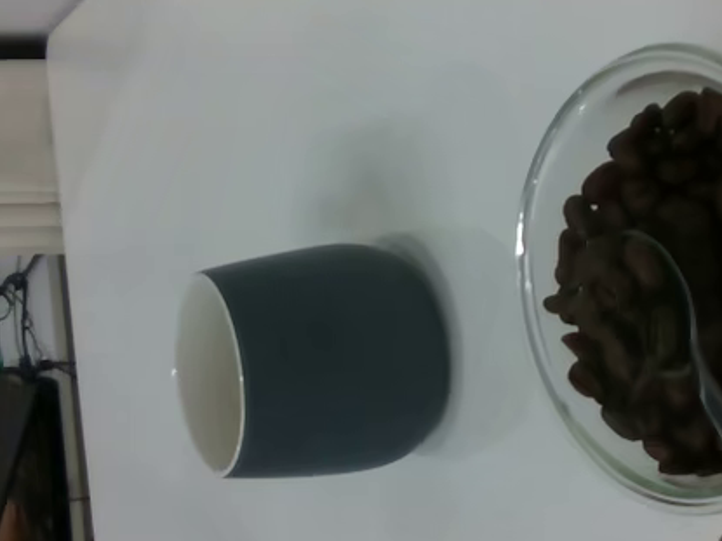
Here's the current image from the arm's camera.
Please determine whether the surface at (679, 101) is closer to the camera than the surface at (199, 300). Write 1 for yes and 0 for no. 1
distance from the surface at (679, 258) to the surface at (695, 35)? 10.9 cm
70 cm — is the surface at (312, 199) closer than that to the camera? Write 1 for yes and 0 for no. 1
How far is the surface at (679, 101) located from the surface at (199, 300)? 24.5 cm
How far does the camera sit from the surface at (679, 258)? 20.4 cm
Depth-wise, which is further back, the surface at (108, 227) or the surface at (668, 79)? the surface at (108, 227)
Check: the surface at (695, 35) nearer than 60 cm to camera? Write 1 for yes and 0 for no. 1
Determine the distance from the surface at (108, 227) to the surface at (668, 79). 68.1 cm
